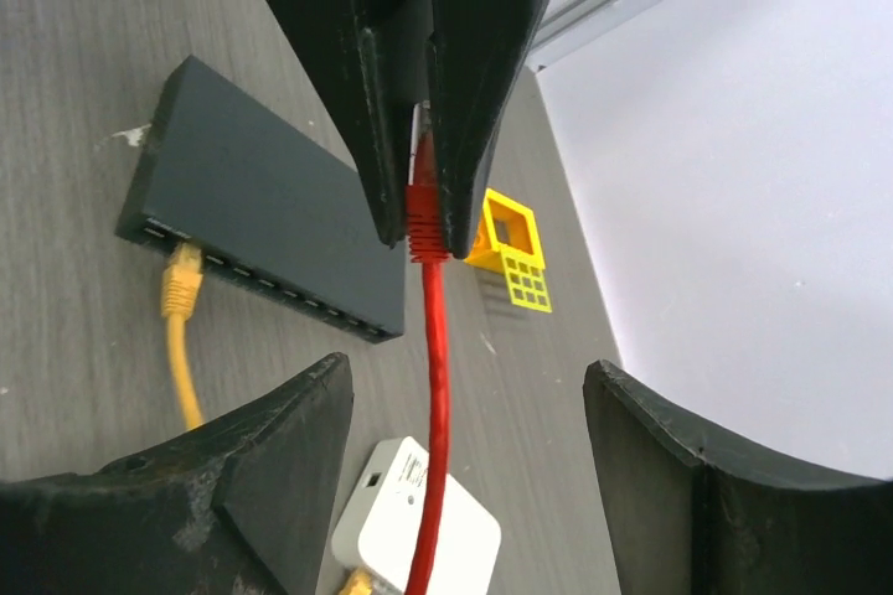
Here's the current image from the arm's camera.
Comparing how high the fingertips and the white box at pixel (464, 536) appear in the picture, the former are higher.
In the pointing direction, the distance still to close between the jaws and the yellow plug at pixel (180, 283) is 7.3 centimetres.
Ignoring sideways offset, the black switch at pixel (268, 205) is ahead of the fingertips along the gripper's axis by 13.3 centimetres.
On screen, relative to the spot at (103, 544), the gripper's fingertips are higher.
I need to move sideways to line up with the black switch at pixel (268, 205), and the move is 10.3 centimetres left.
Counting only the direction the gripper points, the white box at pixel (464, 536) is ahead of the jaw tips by 1.7 centimetres.
